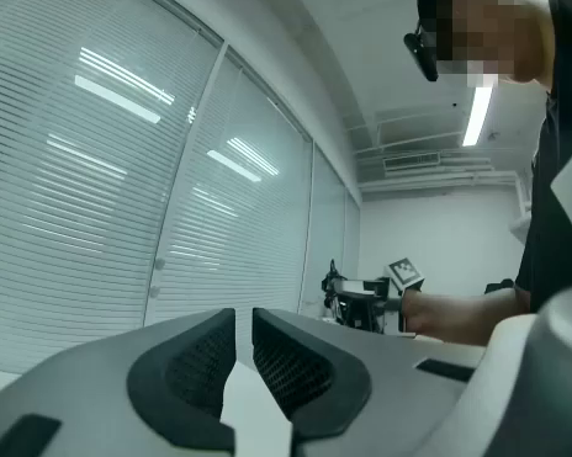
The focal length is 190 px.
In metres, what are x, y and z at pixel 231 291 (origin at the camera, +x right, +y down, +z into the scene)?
(-0.284, 0.342, 0.939)

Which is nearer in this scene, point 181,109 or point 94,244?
point 94,244

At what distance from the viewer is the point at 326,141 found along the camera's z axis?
217.8 centimetres

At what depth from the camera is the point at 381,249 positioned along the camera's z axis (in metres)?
3.792

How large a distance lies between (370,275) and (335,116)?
9.931ft

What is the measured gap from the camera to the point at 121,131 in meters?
0.449

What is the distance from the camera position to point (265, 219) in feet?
3.927

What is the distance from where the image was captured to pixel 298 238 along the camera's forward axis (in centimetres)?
159.1

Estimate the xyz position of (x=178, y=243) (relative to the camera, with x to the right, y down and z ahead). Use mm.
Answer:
(-438, 65, 676)

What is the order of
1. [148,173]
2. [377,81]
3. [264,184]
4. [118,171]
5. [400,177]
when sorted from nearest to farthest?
1. [118,171]
2. [148,173]
3. [264,184]
4. [377,81]
5. [400,177]

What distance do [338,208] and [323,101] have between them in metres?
1.476

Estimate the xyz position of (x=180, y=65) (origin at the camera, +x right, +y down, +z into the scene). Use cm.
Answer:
(-46.9, -80.0, 62.0)

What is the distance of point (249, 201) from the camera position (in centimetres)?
106.0

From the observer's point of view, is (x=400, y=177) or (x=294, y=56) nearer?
(x=294, y=56)

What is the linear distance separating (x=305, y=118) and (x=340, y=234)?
5.316ft

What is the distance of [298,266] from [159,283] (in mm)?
1172

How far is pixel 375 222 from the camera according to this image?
397.9 cm

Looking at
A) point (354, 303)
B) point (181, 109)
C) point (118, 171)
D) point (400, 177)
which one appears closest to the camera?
point (354, 303)

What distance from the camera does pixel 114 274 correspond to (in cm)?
45.7

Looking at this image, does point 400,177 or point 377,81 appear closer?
point 377,81

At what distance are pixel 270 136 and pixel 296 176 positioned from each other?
431 mm

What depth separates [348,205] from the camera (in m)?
3.107

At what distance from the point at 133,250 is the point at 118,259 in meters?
0.062
